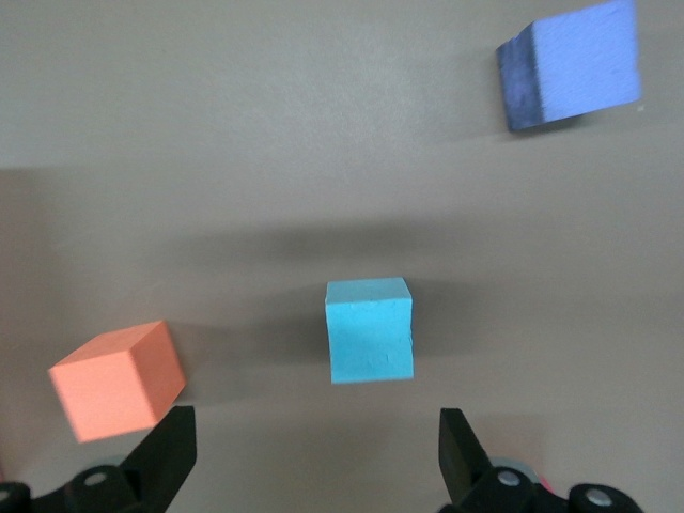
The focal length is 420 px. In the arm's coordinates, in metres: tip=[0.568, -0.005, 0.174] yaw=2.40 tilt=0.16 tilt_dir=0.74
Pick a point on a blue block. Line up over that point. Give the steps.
Blue block: pixel (367, 310)
Spot straight below the gripper: (332, 307)
Gap right in the picture: about 0.023 m
Gap up in the picture: about -0.002 m
Picture right, in the arm's axes = (cos(yaw), sin(yaw)) = (cos(2.40), sin(2.40)) = (-0.737, 0.675)
Picture up, in the arm's axes = (-sin(yaw), cos(yaw)) = (-0.675, -0.737)
Move = gap right * picture right + gap up * picture up = 0.023 * (-0.737, 0.675) + (-0.002) * (-0.675, -0.737) = (-0.016, 0.017) m
New position = tip + move = (0.568, -0.005) + (-0.016, 0.017) = (0.552, 0.012) m
Distance to move = sqrt((-0.016)^2 + 0.017^2) = 0.023 m
Lined up before the move (within 0.02 m)? 0.023 >= 0.02, so no
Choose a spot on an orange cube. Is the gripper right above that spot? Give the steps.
Orange cube: pixel (120, 382)
Spot straight below the gripper: (332, 307)
Gap right in the picture: about -0.153 m
Gap up in the picture: about -0.053 m
Picture right, in the arm's axes = (cos(yaw), sin(yaw)) = (cos(2.40), sin(2.40)) = (-0.737, 0.675)
Picture up, in the arm's axes = (-sin(yaw), cos(yaw)) = (-0.675, -0.737)
Move = gap right * picture right + gap up * picture up = -0.153 * (-0.737, 0.675) + (-0.053) * (-0.675, -0.737) = (0.149, -0.064) m
New position = tip + move = (0.568, -0.005) + (0.149, -0.064) = (0.717, -0.069) m
Distance to move = sqrt(0.149^2 + (-0.064)^2) = 0.162 m
Lined up (within 0.02 m)? 0.162 >= 0.02, so no
